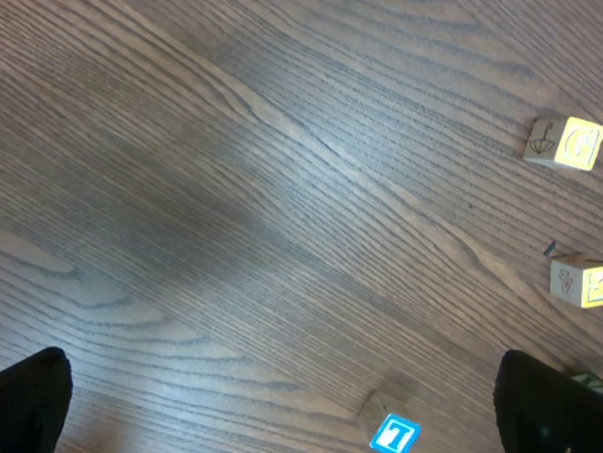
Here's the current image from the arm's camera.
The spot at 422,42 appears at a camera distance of 27.8 cm.
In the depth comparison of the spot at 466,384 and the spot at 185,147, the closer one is the spot at 185,147.
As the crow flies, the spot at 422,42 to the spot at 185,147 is 17.4 cm.
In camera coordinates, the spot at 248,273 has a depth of 28.7 cm.
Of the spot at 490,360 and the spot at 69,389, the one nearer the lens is the spot at 69,389.
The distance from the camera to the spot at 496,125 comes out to 30.0 cm.
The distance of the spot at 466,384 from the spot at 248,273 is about 20.4 cm.
